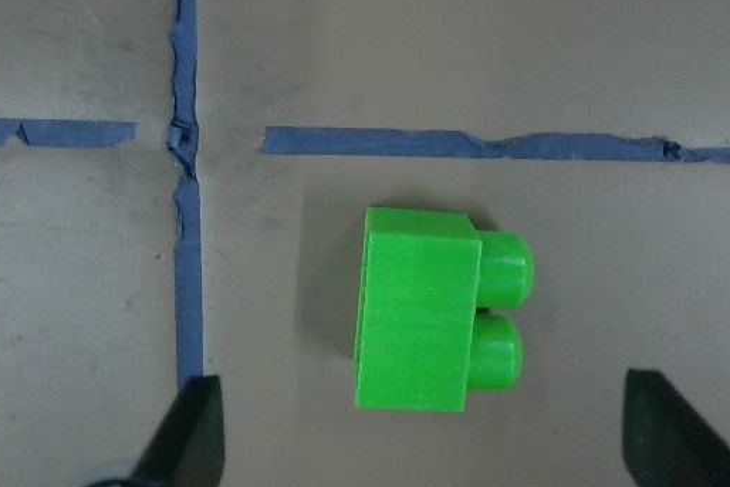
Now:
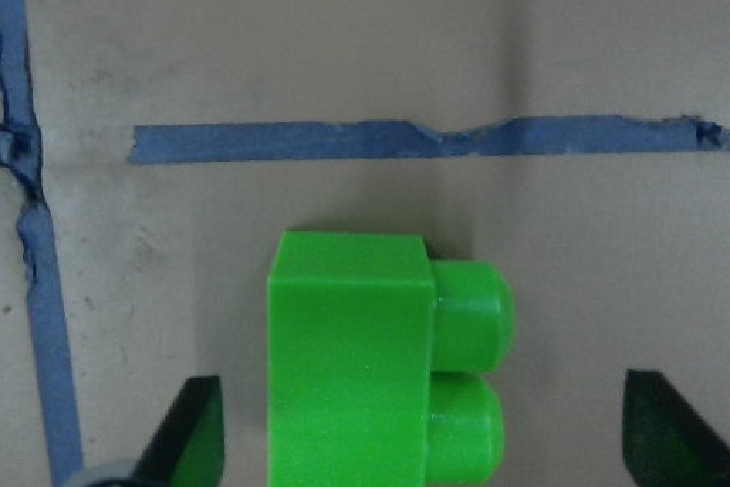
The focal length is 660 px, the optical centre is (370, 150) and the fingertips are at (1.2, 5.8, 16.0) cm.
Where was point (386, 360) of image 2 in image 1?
[446, 294]
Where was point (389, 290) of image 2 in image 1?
[452, 245]
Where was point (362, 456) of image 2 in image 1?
[425, 363]
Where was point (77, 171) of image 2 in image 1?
[221, 156]
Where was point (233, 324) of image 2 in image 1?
[324, 274]
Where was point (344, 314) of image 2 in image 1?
[419, 260]
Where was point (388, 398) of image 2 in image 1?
[445, 321]
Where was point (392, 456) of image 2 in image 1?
[446, 364]
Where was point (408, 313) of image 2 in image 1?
[462, 262]
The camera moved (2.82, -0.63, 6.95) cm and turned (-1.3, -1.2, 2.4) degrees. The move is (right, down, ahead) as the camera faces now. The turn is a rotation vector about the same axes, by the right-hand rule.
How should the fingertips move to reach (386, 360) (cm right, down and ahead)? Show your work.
Match in image 1: (446, 294)
Lens distortion: small
With the camera's turn undone = (446, 294) rotated by (1.3, 1.2, -2.4) degrees = (465, 275)
Parallax in y = 275 - 360 = -85 px
Pixels from centre = 275 - 150 = 125 px
Depth = (focal length × move down - pixels from centre × move ahead) / parallax = (660 × (-0.63) - 125 × 6.95) / (-85) = (-415.8 - 868.75) / (-85) = -1284.55 / (-85) = 15.1 cm
Right of the camera = (x - centre x) × depth / focal length = (386 - 370) × 15.1 / 660 = 0.4 cm
Down from the camera = (y - centre y) × depth / focal length = (360 - 150) × 15.1 / 660 = 4.8 cm
From the fingertips = (right, down, depth) - fingertips = (0.4, 4.8, 15.1) - (1.2, 5.8, 16.0) = (-0.8, -1.0, -0.9) cm
Between the fingers? maybe
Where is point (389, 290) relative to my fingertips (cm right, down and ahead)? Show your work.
Match in image 1: (452, 245)
Lens distortion: small
With the camera's turn undone = (452, 245) rotated by (1.3, 1.2, -2.4) degrees = (469, 226)
Parallax in x = 469 - 389 = 80 px
Pixels from centre = 469 - 370 = 99 px
Depth = (focal length × move right - pixels from centre × move ahead) / parallax = (660 × 2.82 - 99 × 6.95) / 80 = (1861.2 - 688.05) / 80 = 1173.15 / 80 = 14.7 cm
Right of the camera = (x - centre x) × depth / focal length = (389 - 370) × 14.7 / 660 = 0.4 cm
Down from the camera = (y - centre y) × depth / focal length = (290 - 150) × 14.7 / 660 = 3.1 cm
From the fingertips = (right, down, depth) - fingertips = (0.4, 3.1, 14.7) - (1.2, 5.8, 16.0) = (-0.8, -2.7, -1.3) cm
Between the fingers? no
